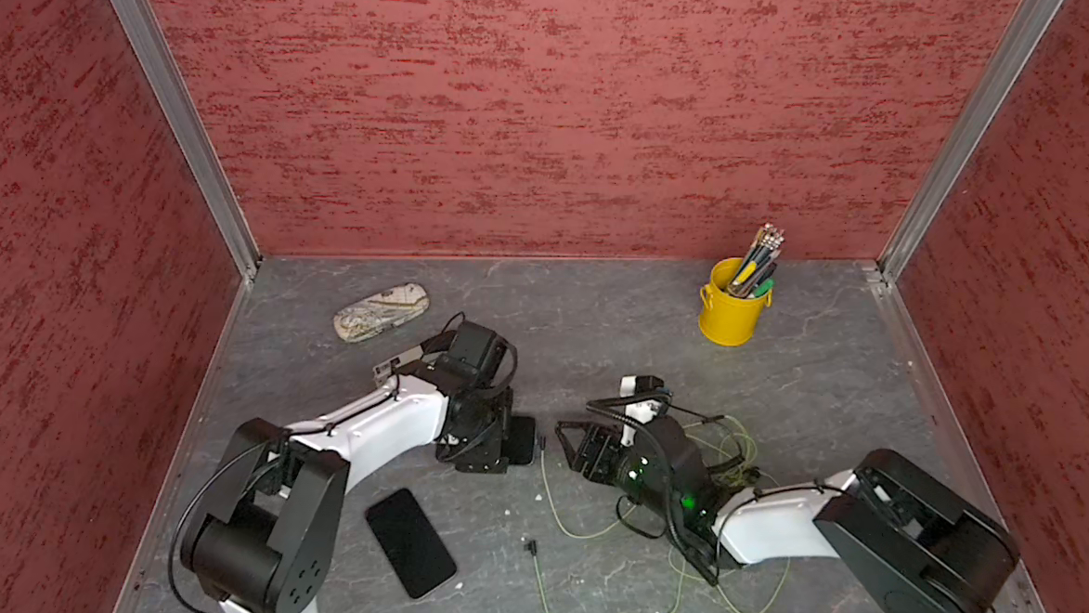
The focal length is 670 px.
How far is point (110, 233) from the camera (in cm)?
87.9
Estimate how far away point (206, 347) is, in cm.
114.3
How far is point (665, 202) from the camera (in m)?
1.160
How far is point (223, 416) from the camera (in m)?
1.022
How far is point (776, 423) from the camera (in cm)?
103.2
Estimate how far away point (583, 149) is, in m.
1.076
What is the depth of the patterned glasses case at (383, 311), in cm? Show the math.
Edges: (337, 331), (429, 291)
Actual span ≈ 16.5 cm
Span in the image = √((429 − 337)² + (331 − 291)²) = 100 px
Depth = focal length × actual span ÷ span in the image = 670 × 16.5 ÷ 100 = 110.5 cm
